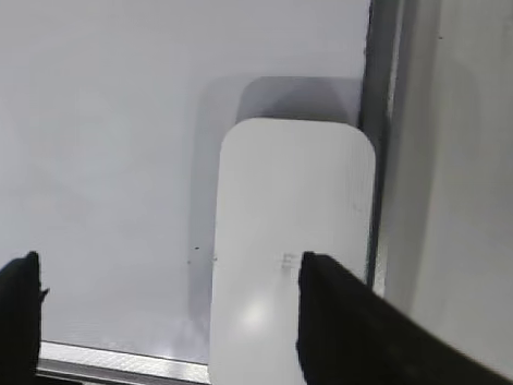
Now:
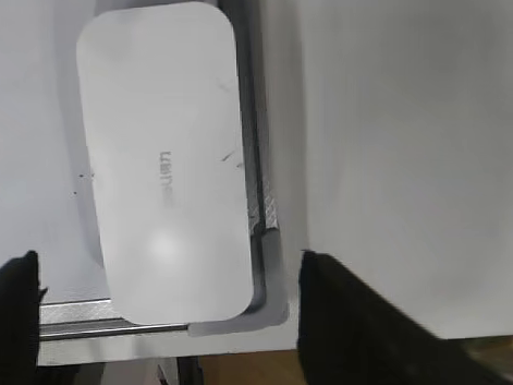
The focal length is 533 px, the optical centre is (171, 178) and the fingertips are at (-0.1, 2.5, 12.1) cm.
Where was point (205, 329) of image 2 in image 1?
out of view
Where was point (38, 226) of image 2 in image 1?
[149, 285]
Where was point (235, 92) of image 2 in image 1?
[367, 215]
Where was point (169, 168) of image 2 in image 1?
[289, 269]
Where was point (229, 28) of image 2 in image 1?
[369, 156]
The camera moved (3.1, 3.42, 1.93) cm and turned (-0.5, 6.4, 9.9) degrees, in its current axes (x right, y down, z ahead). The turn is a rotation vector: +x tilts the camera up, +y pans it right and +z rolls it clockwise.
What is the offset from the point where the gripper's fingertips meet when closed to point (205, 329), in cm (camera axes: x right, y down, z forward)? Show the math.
Same point in image 1: out of view, so can't triangulate
Depth by eye ≈ 25.4 cm
Right of the camera = (x - centre x) · depth / focal length = (205 - 171) · 25.4 / 533 = 1.6 cm
Down from the camera = (y - centre y) · depth / focal length = (329 - 178) · 25.4 / 533 = 7.2 cm
From the fingertips = (right, down, depth) - fingertips = (1.6, 7.2, 25.4) - (-0.1, 2.5, 12.1) = (1.7, 4.7, 13.3) cm
Between the fingers? no
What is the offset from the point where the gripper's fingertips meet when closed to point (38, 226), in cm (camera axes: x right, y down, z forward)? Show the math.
Same point in image 1: (149, 285)
Lens distortion: small
With the camera's turn undone = (149, 285) rotated by (0.5, -6.4, -9.9) degrees = (108, 288)
Parallax in x = 108 - 38 = 70 px
Pixels from centre = 108 - 171 = -63 px
Depth = (focal length · move right - pixels from centre · move ahead) / parallax = (533 · 3.1 - (-63) · 1.93) / 70 = (1652.3 - (-121.59)) / 70 = 1773.89 / 70 = 25.3 cm
Right of the camera = (x - centre x) · depth / focal length = (38 - 171) · 25.3 / 533 = -6.3 cm
Down from the camera = (y - centre y) · depth / focal length = (226 - 178) · 25.3 / 533 = 2.3 cm
From the fingertips = (right, down, depth) - fingertips = (-6.3, 2.3, 25.3) - (-0.1, 2.5, 12.1) = (-6.2, -0.2, 13.2) cm
Between the fingers? no
